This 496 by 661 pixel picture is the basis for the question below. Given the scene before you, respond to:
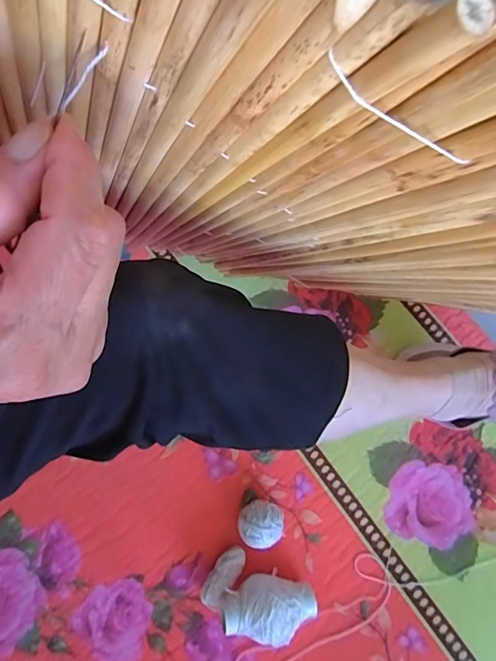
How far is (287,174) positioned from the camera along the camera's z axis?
0.680 feet

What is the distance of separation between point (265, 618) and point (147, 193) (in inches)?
18.57

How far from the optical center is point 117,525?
0.61m

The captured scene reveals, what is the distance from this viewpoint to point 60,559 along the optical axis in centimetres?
60.6

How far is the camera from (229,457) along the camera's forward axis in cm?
62.4

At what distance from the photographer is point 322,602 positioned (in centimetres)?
59.5

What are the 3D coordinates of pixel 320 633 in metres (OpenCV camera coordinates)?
(0.079, 0.339, 0.596)

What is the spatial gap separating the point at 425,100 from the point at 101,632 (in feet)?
2.22

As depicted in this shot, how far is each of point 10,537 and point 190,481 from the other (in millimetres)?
237

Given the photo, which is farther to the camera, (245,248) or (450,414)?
(450,414)

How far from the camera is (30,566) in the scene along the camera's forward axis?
0.61 meters

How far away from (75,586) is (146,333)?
496 millimetres

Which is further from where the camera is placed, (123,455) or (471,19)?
(123,455)

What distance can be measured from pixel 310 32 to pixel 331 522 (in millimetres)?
593

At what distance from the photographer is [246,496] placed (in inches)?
23.95

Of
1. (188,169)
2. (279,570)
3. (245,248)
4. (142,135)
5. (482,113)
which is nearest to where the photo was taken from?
(482,113)

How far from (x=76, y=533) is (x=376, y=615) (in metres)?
0.37

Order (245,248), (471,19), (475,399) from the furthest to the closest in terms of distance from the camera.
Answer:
(475,399), (245,248), (471,19)

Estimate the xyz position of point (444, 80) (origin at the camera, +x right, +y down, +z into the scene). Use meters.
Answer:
(0.053, -0.068, 0.125)

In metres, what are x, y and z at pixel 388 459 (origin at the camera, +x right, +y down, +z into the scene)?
(0.171, 0.155, 0.630)

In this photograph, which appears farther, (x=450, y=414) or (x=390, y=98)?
(x=450, y=414)

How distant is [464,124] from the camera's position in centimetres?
14.2

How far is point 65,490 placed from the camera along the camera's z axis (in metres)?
0.61
